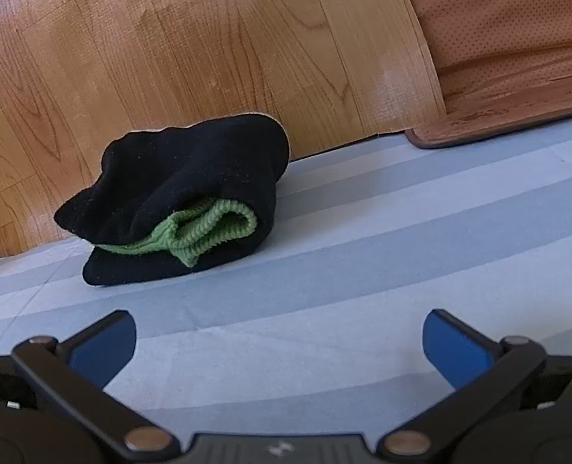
the brown cushion at [524, 7] depth estimate = 37 centimetres
Euclidean the brown cushion at [524, 7]–pixel [546, 303] = 37 centimetres
camera range to pixel [546, 303] = 16 centimetres
more distant: pixel [485, 416] or pixel [500, 27] = pixel [500, 27]
